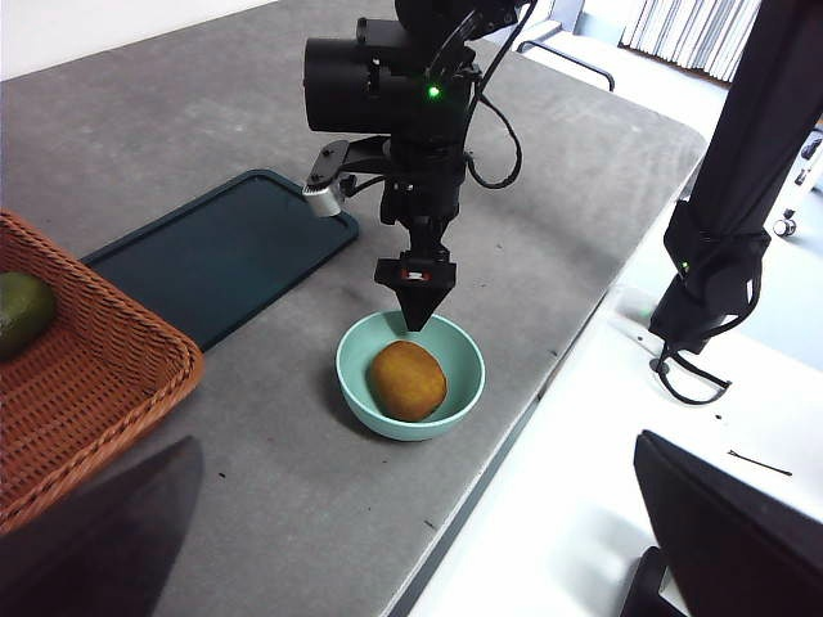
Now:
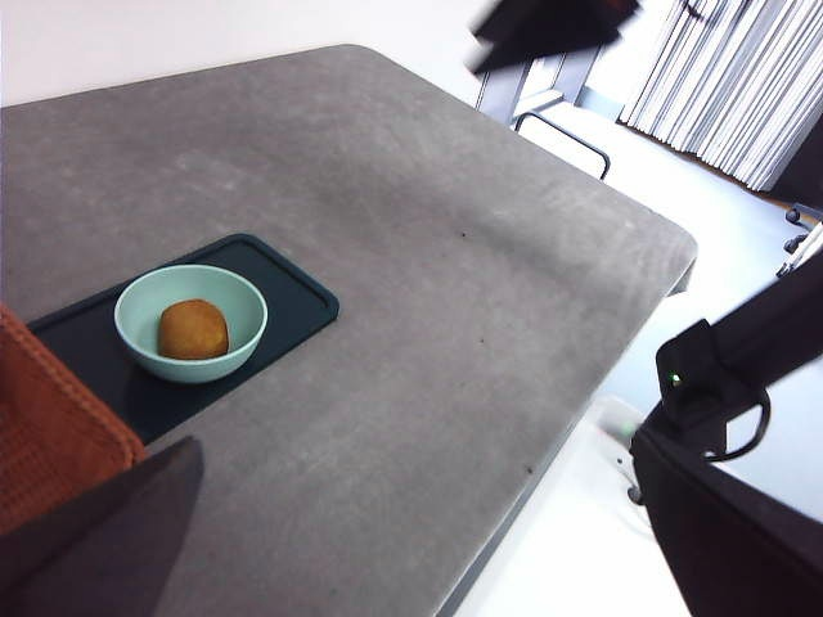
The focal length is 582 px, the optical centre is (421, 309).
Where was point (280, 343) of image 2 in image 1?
[309, 262]
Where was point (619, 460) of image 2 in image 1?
[639, 338]
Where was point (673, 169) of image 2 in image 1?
[680, 85]
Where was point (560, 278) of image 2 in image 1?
[569, 183]
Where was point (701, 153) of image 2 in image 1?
[708, 68]
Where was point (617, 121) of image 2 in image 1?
[619, 45]
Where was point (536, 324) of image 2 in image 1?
[550, 227]
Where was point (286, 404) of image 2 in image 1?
[320, 314]
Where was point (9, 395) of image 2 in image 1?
[68, 321]
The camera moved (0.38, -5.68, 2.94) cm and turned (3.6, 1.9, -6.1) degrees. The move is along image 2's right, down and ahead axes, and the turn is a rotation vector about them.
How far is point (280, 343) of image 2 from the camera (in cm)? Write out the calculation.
Match in image 1: (309, 262)
Lens distortion: small
Without the rotation = (309, 262) rotated by (-3.6, -1.9, 6.1) degrees = (293, 286)
Shift in y = 286 - 343 = -57 px
Pixels from centre = 286 - 309 = -23 px
Depth = (focal length · move down - pixels from centre · move ahead) / shift = (582 · (-5.68) - (-23) · 2.94) / (-57) = (-3305.76 - (-67.62)) / (-57) = -3238.14 / (-57) = 56.8 cm
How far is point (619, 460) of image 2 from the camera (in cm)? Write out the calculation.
Match in image 1: (639, 338)
Lens distortion: small
Without the rotation = (639, 338) rotated by (-3.6, -1.9, 6.1) degrees = (612, 396)
Shift in y = 396 - 460 = -64 px
Pixels from centre = 396 - 309 = 87 px
Depth = (focal length · move down - pixels from centre · move ahead) / shift = (582 · (-5.68) - 87 · 2.94) / (-64) = (-3305.76 - 255.78) / (-64) = -3561.54 / (-64) = 55.6 cm
